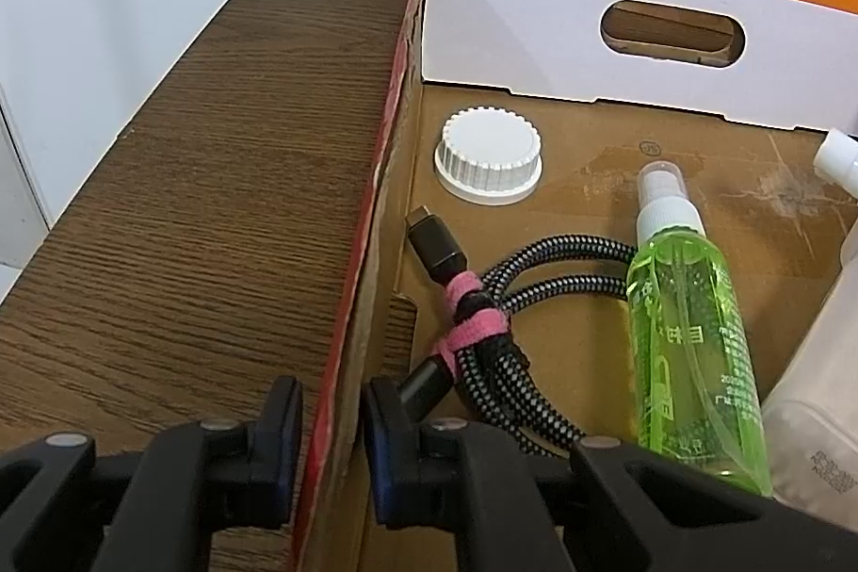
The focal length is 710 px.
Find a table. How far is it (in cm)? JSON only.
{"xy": [207, 194], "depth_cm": 26.4}
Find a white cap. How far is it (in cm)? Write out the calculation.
Position in the image: (487, 156)
Edges: (439, 142), (541, 170)
Apparent size = sqrt((541 - 439)**2 + (170 - 142)**2) = 106 px
True size ~ 3.9 cm
Depth = focal length * true size / apparent size = 710 * 3.9 / 106 = 26.1 cm
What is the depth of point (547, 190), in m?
0.254
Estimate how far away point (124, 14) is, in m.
0.556
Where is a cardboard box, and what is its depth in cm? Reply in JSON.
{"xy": [527, 34], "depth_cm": 28.0}
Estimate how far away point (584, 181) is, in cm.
25.7
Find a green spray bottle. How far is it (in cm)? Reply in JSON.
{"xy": [692, 335], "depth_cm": 16.7}
